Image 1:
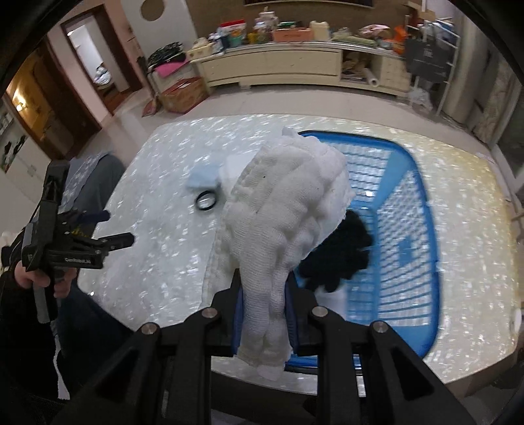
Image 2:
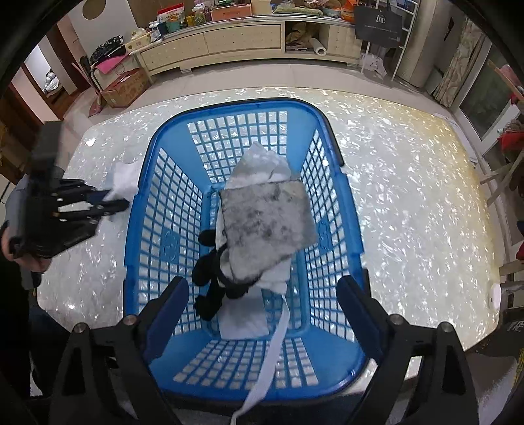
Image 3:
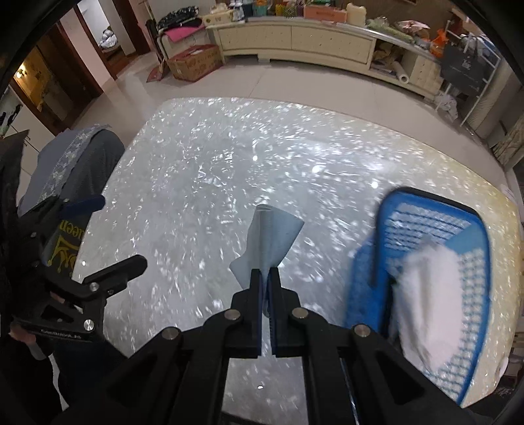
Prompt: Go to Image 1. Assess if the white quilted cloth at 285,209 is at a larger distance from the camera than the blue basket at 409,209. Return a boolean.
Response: false

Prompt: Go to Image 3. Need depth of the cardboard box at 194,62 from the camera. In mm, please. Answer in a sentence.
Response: The cardboard box at 194,62 sits about 1030 millimetres away.

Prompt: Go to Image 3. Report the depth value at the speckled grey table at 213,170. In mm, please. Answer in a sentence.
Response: The depth is 303 millimetres.

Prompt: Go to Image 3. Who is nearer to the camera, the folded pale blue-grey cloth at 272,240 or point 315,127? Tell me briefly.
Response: Should be the folded pale blue-grey cloth at 272,240.

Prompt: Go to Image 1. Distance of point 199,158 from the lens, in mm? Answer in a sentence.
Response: It's 437 millimetres away.

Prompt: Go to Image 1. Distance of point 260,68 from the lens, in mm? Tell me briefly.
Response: Somewhere near 1226 millimetres.

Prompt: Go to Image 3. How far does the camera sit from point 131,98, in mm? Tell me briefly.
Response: Depth: 1290 millimetres.

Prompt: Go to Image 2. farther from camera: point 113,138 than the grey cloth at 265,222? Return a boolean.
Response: true

